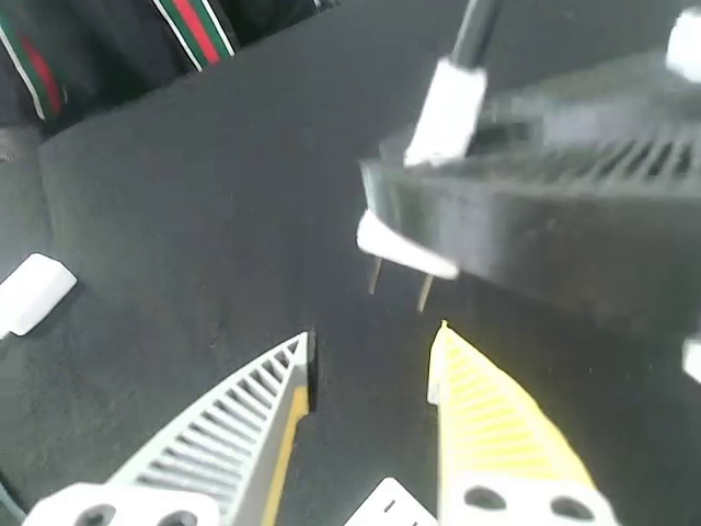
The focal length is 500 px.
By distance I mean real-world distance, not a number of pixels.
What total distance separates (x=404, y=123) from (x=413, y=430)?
8.86 inches

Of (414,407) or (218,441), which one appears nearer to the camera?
(218,441)

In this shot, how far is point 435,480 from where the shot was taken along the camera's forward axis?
0.232 meters

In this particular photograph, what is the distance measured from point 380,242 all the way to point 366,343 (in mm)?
161

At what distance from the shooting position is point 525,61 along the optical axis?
39.0 centimetres

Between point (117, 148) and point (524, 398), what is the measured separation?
1.317 feet

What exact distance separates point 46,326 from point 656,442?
347 mm

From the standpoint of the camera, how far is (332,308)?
29.4 centimetres

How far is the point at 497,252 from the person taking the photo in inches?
3.58

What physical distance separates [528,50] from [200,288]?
310 mm

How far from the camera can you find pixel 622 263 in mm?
78

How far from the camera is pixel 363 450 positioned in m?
0.245

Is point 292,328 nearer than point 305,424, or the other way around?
point 305,424

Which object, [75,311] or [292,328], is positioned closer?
[292,328]

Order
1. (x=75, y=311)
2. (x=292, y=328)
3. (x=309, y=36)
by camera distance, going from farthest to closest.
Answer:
(x=309, y=36), (x=75, y=311), (x=292, y=328)

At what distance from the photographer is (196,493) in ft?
0.253

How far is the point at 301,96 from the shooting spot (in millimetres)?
412

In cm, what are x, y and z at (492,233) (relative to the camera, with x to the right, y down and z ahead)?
(2.8, -0.4, 9.1)

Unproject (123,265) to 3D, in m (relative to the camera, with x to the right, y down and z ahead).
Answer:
(-0.146, 0.006, 0.340)

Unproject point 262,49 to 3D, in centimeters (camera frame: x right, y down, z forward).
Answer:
(-7.0, -19.0, 46.1)

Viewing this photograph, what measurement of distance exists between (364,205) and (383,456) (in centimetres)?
16.1

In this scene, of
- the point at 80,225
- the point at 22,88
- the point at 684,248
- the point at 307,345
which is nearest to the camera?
the point at 684,248

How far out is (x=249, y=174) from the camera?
1.217 ft
